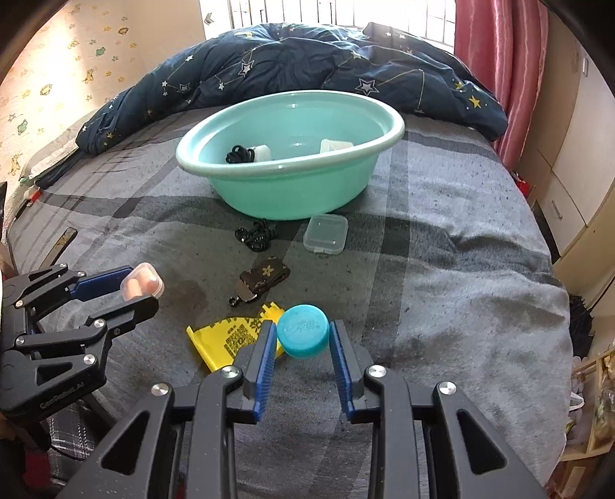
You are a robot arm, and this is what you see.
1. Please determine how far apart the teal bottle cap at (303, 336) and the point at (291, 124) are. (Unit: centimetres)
Roughly 34.9 centimetres.
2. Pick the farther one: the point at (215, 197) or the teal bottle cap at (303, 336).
The point at (215, 197) is further.
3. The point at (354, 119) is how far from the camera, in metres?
Its depth is about 0.292 metres.
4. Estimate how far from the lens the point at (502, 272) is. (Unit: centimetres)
Roughly 17.6 centimetres.
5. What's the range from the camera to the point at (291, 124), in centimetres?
Looks like 33.9 centimetres.
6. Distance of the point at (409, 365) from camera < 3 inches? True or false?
false
